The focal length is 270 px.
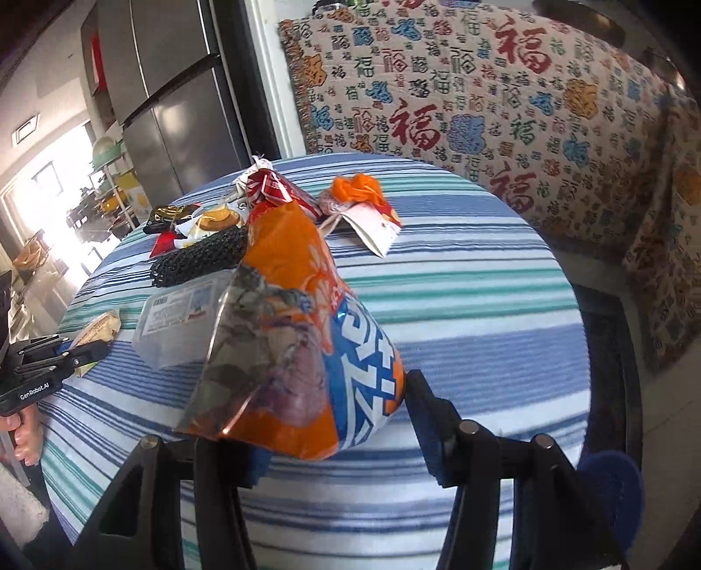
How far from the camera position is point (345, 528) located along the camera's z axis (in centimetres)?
9.2

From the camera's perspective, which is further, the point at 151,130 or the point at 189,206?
the point at 151,130

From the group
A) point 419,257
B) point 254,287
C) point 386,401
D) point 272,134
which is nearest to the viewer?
point 254,287

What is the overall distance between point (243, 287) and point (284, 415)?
4.2cm

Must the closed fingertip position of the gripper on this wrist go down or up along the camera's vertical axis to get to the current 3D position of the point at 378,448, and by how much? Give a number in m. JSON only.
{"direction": "down", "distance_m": 0.035}

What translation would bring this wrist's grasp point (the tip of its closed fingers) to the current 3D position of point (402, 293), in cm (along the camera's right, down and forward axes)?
(3.8, -4.2, 5.4)

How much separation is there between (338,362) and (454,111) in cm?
56.0

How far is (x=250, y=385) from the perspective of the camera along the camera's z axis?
0.218ft

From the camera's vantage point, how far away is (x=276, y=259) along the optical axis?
92 millimetres

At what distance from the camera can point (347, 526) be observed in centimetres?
9.2

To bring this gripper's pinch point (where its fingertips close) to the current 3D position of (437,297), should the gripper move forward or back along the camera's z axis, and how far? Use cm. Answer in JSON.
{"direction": "forward", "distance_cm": 4.8}

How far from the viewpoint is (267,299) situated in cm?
8.1

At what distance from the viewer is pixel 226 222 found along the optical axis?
0.23 meters

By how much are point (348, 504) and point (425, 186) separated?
319 mm

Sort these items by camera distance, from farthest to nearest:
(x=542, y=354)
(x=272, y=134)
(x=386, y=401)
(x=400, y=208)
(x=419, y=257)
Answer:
(x=272, y=134) → (x=400, y=208) → (x=419, y=257) → (x=542, y=354) → (x=386, y=401)

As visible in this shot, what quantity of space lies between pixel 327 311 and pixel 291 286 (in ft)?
0.05

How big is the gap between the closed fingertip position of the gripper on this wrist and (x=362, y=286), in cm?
7.9

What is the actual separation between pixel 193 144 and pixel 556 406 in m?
1.02

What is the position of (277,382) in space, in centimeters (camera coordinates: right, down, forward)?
(-1.8, 2.2, 6.9)

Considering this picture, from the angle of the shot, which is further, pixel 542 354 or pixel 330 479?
pixel 542 354

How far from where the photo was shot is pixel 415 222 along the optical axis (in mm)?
242

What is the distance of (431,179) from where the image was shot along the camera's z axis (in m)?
0.31

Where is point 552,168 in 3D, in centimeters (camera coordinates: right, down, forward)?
(43.5, -28.0, 39.1)

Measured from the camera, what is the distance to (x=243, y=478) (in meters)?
0.07

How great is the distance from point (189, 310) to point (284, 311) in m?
0.11

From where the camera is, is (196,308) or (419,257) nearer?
(196,308)

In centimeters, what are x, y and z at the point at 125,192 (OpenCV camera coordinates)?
(-142.3, -70.5, 119.8)
